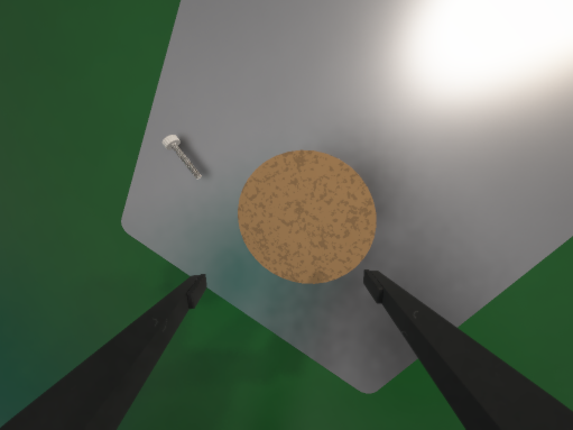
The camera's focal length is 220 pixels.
If I'm looking through this camera, how far away is the bolt located at (174, 144) (cm)?
16.7cm.
If I'm looking through this camera, how far away is the coaster located at (306, 217) (cm)?
16.1cm.
If I'm looking through this camera, how far away is the surface at (135, 83) (cm)?
17.0cm.
If I'm looking through this camera, how far away is the surface at (299, 403) (cm)?
22.6cm.
If I'm looking through this camera, how far away is the surface at (12, 62) (cm)?
19.1cm.
If I'm looking through this camera, how far away is the surface at (307, 266) (cm)?
17.3cm.
Quick one: depth of the surface at (570, 322) (cm)?
14.6cm.
